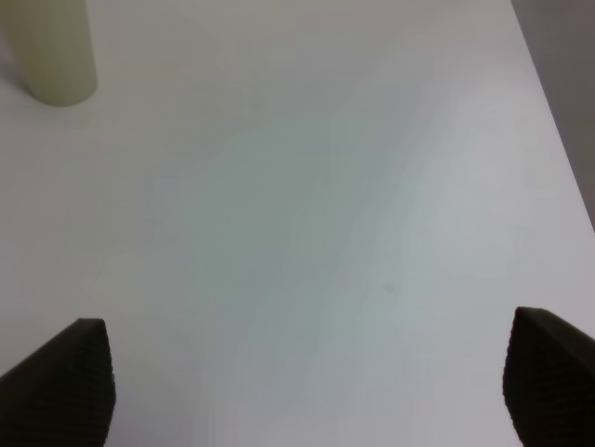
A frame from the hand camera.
Tell me: the spot at pixel column 203, row 183 or the spot at pixel column 188, row 374, which is nearer the camera?
Options: the spot at pixel column 203, row 183 | the spot at pixel column 188, row 374
the spot at pixel column 188, row 374

How far do you reckon the spot at pixel column 90, row 62 is from the spot at pixel column 477, row 209?
Options: 50.1cm | 23.0cm | 15.6cm | 33.9cm
33.9cm

What is the distance between the camera and the spot at pixel column 386, row 246?
Options: 153.1cm | 43.4cm | 23.1cm | 81.5cm
43.4cm

distance camera the spot at pixel column 37, row 80
Options: 97.3cm | 44.2cm | 20.1cm
44.2cm

Camera distance of the spot at pixel column 477, row 209?
Options: 46.7cm | 25.9cm | 151.7cm | 84.2cm
46.7cm

What is the true 3D distance from the spot at pixel column 386, row 246 to the spot at pixel column 37, row 80?
Options: 30.1cm | 20.1cm | 45.1cm | 13.4cm
30.1cm

